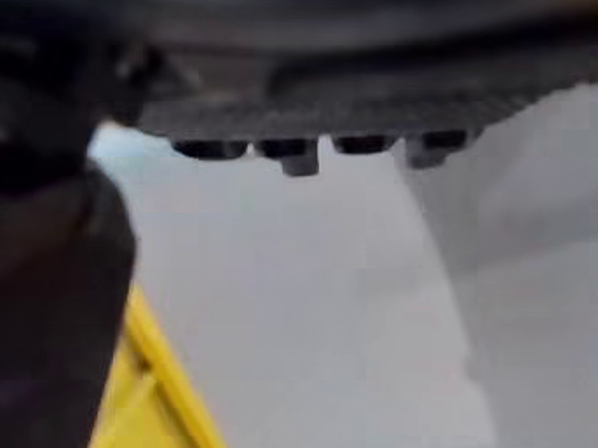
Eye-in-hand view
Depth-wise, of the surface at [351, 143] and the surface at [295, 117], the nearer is the surface at [295, 117].
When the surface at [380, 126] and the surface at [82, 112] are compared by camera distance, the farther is the surface at [380, 126].
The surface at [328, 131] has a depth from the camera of 0.08 meters.
